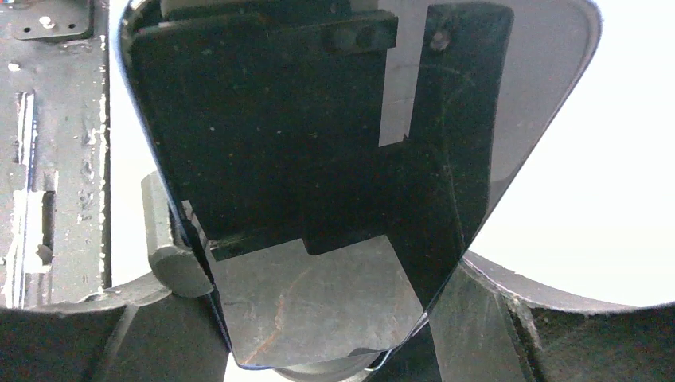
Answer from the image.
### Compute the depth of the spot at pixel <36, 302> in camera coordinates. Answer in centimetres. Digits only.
27.0

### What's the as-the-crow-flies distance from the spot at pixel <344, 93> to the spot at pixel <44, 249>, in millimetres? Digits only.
334

